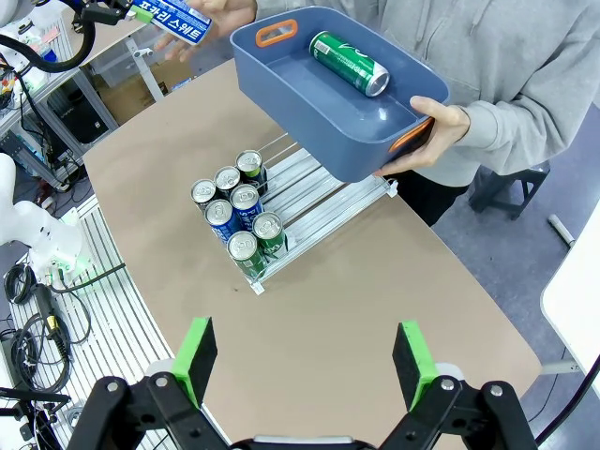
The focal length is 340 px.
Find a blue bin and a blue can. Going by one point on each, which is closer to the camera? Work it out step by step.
Blue bin: pixel (332, 126), depth ≈ 37.8 cm
Blue can: pixel (245, 197), depth ≈ 59.6 cm
Depths: 37.8 < 59.6
Closer: blue bin
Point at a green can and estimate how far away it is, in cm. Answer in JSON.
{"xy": [342, 58], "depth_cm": 47.3}
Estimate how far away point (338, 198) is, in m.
0.736
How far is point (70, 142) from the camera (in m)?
1.621
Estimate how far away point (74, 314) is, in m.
0.806
